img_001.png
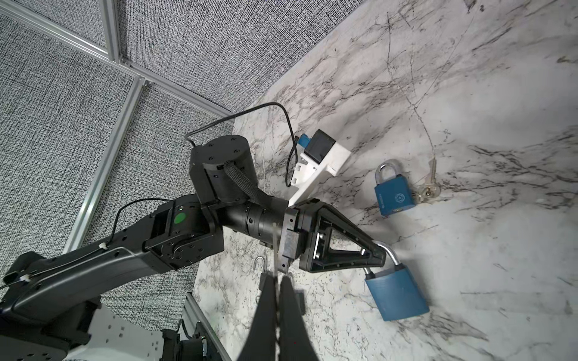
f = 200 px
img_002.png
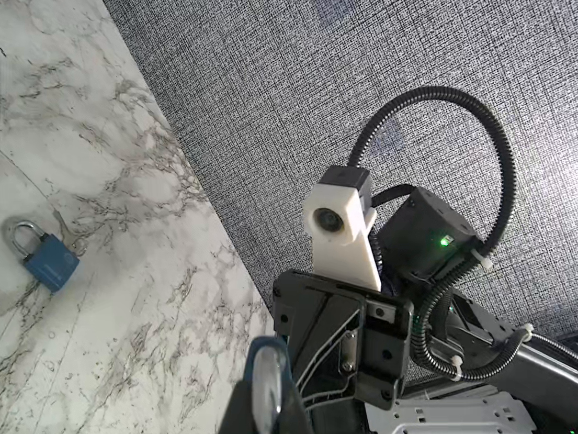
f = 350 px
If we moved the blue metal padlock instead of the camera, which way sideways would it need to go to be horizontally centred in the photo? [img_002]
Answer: Right
